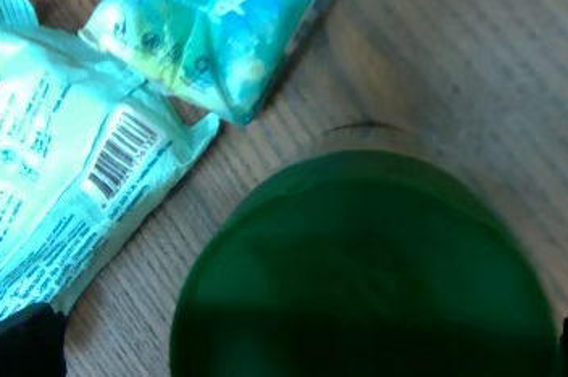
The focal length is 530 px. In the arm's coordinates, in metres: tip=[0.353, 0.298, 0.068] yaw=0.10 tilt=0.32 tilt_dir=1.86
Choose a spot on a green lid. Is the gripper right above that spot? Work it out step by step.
Green lid: at (363, 324)
Going straight down, the gripper lands at: (323, 334)
Gap right in the picture ~ 0.007 m
Gap up in the picture ~ 0.007 m
Picture right, in the arm's axes = (cos(yaw), sin(yaw)) = (cos(0.10), sin(0.10)) = (0.995, 0.100)
Picture up, in the arm's axes = (-sin(yaw), cos(yaw)) = (-0.100, 0.995)
Move = gap right * picture right + gap up * picture up = 0.007 * (0.995, 0.100) + 0.007 * (-0.100, 0.995) = (0.006, 0.008) m
New position = tip + move = (0.353, 0.298) + (0.006, 0.008) = (0.359, 0.306) m
Distance to move = sqrt(0.006**2 + 0.008**2) = 0.010 m
Lined up (within 0.02 m)? 0.010 < 0.02, so yes
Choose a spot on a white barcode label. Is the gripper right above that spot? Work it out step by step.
White barcode label: at (133, 137)
Going straight down, the gripper lands at: (323, 334)
Gap right in the picture ~ -0.059 m
Gap up in the picture ~ 0.029 m
Picture right, in the arm's axes = (cos(yaw), sin(yaw)) = (cos(0.10), sin(0.10)) = (0.995, 0.100)
Picture up, in the arm's axes = (-sin(yaw), cos(yaw)) = (-0.100, 0.995)
Move = gap right * picture right + gap up * picture up = -0.059 * (0.995, 0.100) + 0.029 * (-0.100, 0.995) = (-0.062, 0.023) m
New position = tip + move = (0.353, 0.298) + (-0.062, 0.023) = (0.291, 0.321) m
Distance to move = sqrt((-0.062)**2 + 0.023**2) = 0.066 m
Lined up (within 0.02 m)? 0.066 >= 0.02, so no
